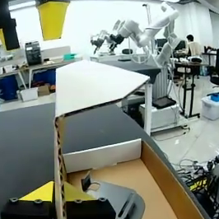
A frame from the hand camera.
Pixel column 190, row 180 — depth, in m?

1.18

How far does the camera sit from pixel column 120, row 4, in m?

4.54

Depth estimate for the stand at column 119, row 203, please. Measure in m.

0.18

i need the depth for pixel column 207, row 114
Measure in m.

2.23

Tell me the distance between the stand at column 119, row 203 and pixel column 120, row 4. Measure in m.

5.44

